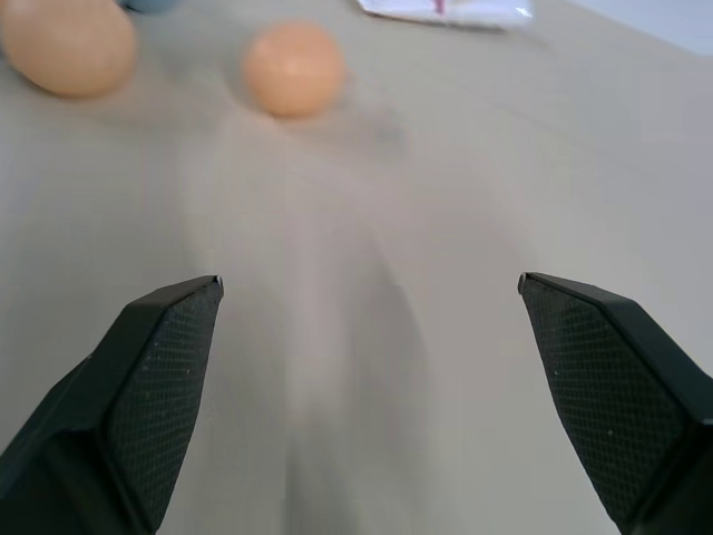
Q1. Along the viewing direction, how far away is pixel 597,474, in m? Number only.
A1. 0.073

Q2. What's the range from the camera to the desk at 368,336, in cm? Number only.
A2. 14.5

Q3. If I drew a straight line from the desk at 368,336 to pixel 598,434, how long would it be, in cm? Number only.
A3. 8.1

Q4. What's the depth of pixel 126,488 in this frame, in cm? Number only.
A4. 6.0

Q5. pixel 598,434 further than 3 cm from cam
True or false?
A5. True

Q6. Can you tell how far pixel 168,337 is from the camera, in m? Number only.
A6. 0.073

